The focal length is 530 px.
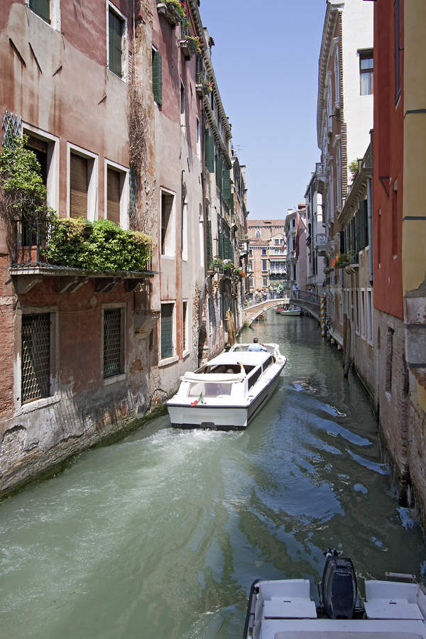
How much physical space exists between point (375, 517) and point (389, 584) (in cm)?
252

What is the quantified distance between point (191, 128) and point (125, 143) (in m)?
4.86

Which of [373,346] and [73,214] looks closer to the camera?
[73,214]

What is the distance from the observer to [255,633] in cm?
368

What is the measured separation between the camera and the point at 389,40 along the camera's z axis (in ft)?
26.0

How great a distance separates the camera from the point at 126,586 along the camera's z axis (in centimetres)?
501

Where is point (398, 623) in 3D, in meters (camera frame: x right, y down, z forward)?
(1.33, 2.17, 3.79)

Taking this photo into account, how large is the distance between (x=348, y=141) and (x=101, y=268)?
14.8 m

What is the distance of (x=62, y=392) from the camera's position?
308 inches

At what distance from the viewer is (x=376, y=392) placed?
11.0 m

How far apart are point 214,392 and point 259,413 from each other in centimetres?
171

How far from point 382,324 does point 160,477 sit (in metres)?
4.75

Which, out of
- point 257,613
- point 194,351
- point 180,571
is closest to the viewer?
point 257,613

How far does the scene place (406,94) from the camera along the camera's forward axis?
489 cm

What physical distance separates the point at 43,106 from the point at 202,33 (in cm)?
1079

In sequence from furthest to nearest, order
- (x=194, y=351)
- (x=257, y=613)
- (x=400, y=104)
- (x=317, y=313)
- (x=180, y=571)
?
(x=317, y=313) > (x=194, y=351) > (x=400, y=104) > (x=180, y=571) > (x=257, y=613)

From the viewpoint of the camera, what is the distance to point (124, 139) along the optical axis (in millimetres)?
9445

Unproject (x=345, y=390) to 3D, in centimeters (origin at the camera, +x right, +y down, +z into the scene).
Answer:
(369, 199, 1478)

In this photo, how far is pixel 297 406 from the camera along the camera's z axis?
12.9 m

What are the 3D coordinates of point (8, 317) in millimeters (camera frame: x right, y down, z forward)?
(-2525, -22, 6555)

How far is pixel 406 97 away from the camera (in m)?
4.90

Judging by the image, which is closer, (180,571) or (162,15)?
(180,571)

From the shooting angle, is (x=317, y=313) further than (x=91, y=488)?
Yes
